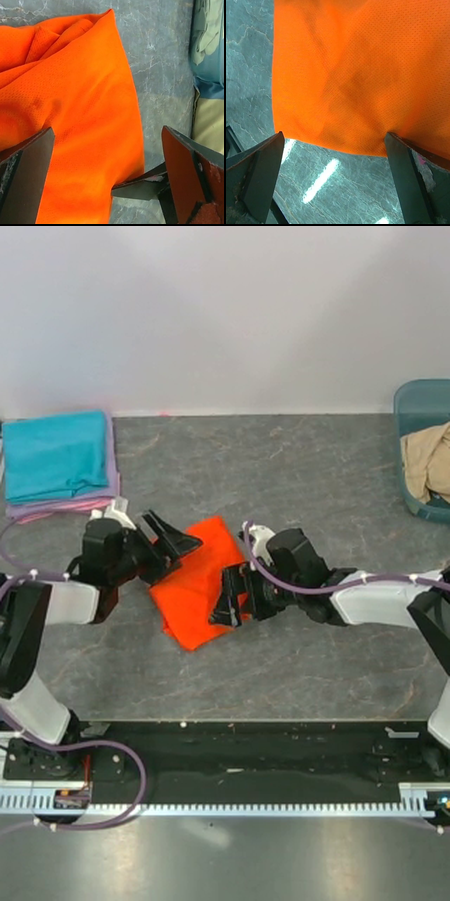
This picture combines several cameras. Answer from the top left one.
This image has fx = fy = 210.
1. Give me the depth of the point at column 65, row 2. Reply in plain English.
Its depth is about 18 centimeters.
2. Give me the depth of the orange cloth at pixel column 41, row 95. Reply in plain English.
Its depth is about 13 centimeters.
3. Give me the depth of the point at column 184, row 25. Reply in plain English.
Its depth is about 48 centimeters.
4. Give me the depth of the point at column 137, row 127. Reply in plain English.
Its depth is about 23 centimeters.
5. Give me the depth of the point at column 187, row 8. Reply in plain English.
Its depth is about 49 centimeters.
